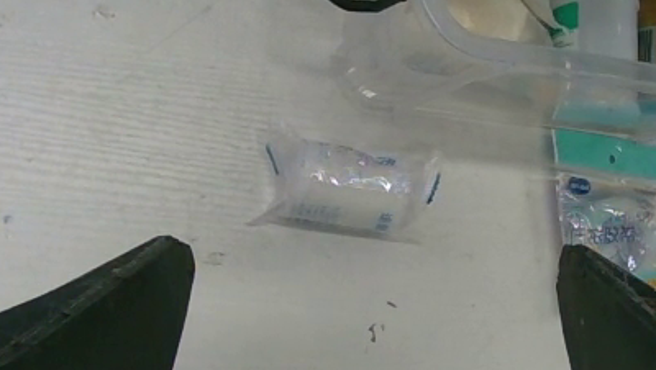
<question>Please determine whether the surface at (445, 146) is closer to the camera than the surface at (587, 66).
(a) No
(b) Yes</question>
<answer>a</answer>
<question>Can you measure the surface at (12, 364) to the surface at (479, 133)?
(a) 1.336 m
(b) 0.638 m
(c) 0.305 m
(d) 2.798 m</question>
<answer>c</answer>
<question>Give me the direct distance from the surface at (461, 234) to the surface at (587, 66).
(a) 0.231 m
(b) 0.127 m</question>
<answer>b</answer>
